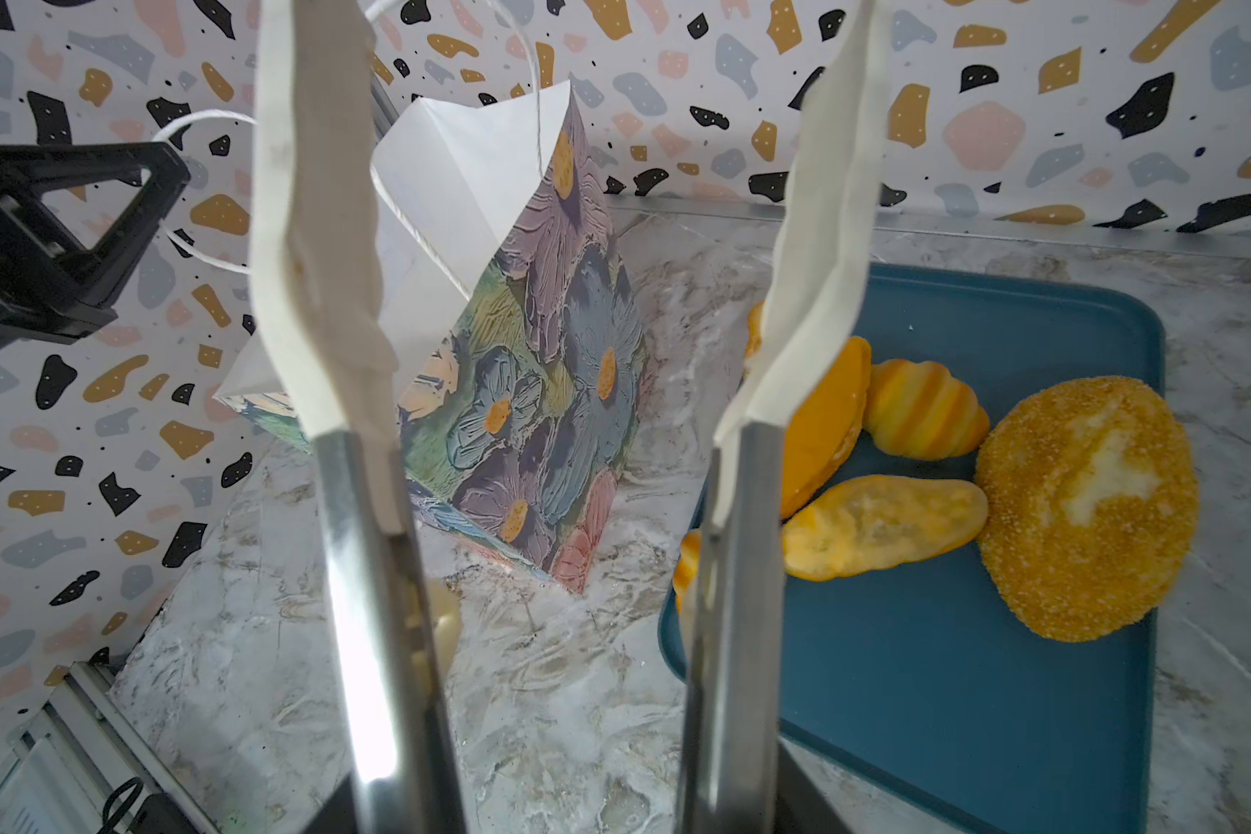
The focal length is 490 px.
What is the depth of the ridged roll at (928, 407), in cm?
33.0
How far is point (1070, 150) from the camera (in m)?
0.402
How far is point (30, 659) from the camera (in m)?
0.516
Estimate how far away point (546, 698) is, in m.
0.383
